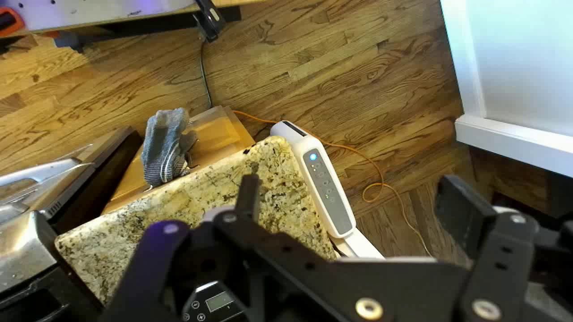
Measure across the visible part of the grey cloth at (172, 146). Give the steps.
Physical size ≈ 11.0 cm
Edge pixels: (142, 151), (192, 144)
Apparent size = √((192 − 142)² + (151 − 144)²) = 50 px
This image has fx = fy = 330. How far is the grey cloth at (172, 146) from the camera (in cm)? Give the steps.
Distance from the camera = focal length × physical size / apparent size = 330 × 11.0 / 50 = 72.6 cm
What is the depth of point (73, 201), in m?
0.680
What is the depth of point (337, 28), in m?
1.563
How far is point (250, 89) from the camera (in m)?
1.526
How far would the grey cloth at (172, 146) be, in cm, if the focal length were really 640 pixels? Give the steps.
Distance from the camera = focal length × physical size / apparent size = 640 × 11.0 / 50 = 140.8 cm
